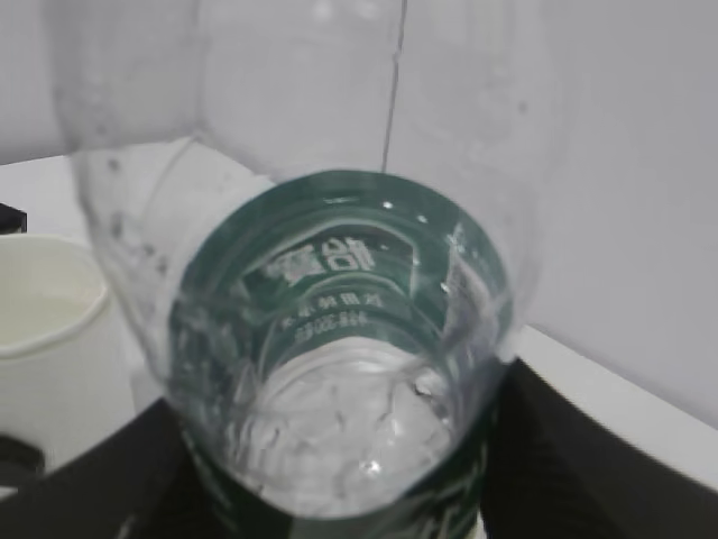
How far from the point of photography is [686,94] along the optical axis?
1.093 feet

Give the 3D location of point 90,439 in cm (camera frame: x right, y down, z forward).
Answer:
(-12.3, 8.6, 25.1)

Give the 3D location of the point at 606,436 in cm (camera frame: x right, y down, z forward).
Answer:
(3.5, 2.6, 7.8)

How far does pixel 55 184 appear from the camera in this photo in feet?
2.159

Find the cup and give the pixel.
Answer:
[45, 316]

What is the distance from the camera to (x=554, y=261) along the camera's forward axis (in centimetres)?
44.2

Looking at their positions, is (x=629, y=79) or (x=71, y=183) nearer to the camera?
(x=629, y=79)

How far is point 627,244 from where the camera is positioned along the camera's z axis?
0.395 meters

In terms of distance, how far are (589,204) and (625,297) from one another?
0.074 metres

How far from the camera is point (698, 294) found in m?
0.372

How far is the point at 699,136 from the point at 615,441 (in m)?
0.325

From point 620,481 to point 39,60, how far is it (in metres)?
0.787

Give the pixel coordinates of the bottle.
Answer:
(338,372)

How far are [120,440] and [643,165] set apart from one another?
14.59 inches

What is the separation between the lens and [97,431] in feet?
0.827

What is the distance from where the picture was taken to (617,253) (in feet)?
1.321

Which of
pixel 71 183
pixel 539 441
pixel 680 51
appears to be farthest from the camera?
pixel 71 183

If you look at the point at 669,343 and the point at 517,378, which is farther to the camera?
the point at 669,343

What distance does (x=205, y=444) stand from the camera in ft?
0.281
